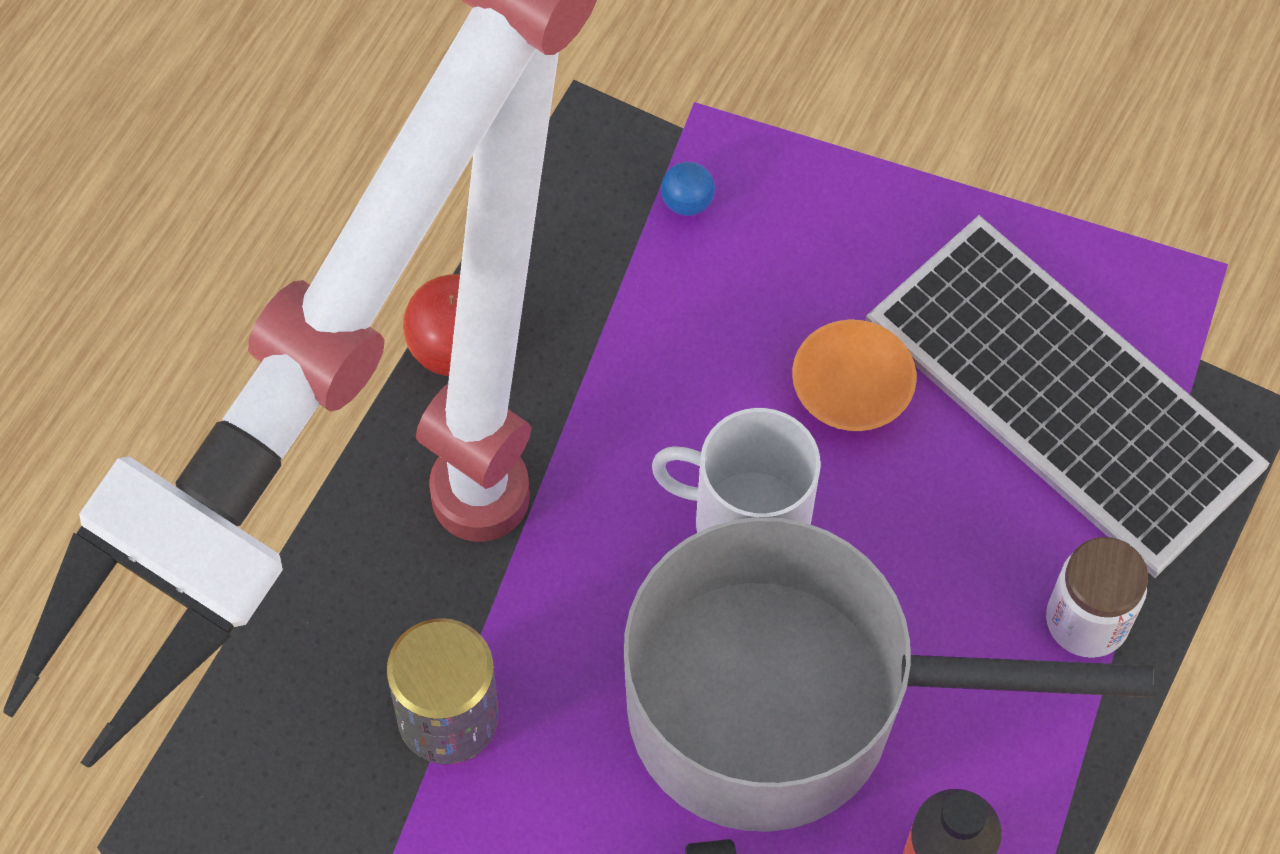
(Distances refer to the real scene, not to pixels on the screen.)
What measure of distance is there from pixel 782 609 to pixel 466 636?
0.851 ft

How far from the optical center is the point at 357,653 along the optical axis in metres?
2.00

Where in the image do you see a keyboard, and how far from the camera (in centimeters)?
(1068, 394), 207.8 centimeters

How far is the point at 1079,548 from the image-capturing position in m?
1.94

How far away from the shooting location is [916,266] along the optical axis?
214.4cm

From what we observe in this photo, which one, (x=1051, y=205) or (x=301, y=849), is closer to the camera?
(x=301, y=849)

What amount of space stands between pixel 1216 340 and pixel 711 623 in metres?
1.31

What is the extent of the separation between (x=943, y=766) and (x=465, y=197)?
1.41m

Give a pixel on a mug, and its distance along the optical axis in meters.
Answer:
(749, 469), 2.057 meters

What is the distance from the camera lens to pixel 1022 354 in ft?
6.87

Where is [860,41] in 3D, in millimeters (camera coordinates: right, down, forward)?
(270, -471, 3308)

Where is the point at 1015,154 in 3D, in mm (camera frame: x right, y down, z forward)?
(450, -327, 3242)

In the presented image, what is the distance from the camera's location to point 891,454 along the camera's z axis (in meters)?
2.07

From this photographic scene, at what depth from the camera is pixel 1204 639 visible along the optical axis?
2.98 m

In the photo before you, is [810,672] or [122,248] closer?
[810,672]

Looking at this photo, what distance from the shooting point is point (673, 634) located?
2.01m

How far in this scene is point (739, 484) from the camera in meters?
2.06

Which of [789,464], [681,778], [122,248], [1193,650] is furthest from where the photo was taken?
[122,248]

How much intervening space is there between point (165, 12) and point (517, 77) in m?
1.84
